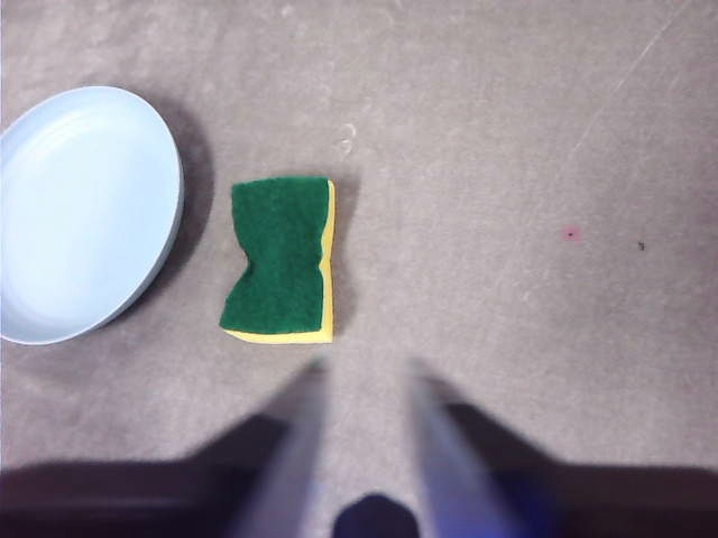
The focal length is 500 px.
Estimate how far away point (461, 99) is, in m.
0.336
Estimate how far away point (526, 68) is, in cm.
32.9
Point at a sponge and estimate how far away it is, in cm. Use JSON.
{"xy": [277, 303], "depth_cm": 29.5}
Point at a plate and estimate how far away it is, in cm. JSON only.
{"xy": [93, 195], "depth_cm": 39.3}
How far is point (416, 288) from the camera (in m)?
0.314
